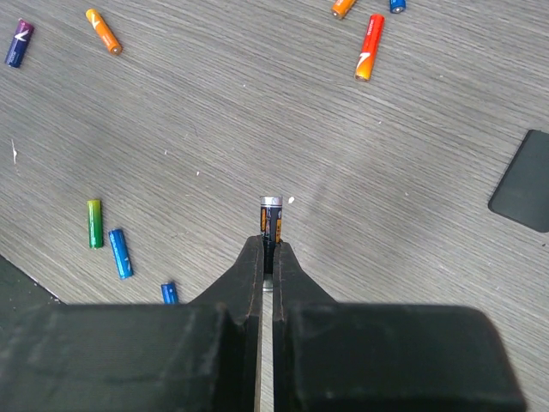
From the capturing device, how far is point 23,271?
1.066 feet

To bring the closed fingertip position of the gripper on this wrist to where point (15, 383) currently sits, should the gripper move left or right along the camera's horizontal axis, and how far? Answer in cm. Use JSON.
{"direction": "left", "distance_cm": 2.1}

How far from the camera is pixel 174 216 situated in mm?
280

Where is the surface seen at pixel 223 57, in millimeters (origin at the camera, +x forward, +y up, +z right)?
(263, 116, -41)

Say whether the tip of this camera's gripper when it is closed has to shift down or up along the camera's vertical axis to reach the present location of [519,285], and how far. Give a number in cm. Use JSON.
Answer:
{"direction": "down", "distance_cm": 3.4}

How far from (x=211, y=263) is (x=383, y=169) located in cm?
15.1

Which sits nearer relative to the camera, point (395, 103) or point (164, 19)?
point (395, 103)

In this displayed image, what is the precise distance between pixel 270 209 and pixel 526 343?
20.1 cm

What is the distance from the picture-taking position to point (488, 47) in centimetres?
21.5

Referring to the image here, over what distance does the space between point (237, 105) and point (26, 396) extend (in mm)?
251

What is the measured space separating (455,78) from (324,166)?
0.104 m

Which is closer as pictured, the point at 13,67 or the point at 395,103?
the point at 395,103

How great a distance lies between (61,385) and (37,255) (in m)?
0.360

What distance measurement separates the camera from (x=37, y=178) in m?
0.316

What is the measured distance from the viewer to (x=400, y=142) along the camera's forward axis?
0.761 ft

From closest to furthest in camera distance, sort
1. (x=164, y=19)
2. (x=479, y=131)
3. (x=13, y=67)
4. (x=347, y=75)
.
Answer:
(x=479, y=131), (x=347, y=75), (x=164, y=19), (x=13, y=67)

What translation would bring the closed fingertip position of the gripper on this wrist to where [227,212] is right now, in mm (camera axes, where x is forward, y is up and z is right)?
(118, 13, -35)

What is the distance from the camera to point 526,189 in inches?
8.23

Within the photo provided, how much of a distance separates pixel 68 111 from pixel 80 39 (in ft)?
0.212

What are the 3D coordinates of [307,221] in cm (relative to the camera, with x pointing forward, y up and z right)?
(25.1, -1.2, 2.4)

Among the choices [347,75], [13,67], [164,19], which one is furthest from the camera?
[13,67]

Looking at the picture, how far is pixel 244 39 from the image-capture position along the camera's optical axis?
25.8 cm

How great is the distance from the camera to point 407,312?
3.4 centimetres

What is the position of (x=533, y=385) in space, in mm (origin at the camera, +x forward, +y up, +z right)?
(216, -117, 167)

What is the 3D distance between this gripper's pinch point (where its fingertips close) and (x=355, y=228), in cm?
11.0

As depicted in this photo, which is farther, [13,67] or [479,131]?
[13,67]

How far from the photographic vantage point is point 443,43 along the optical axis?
22.2 cm
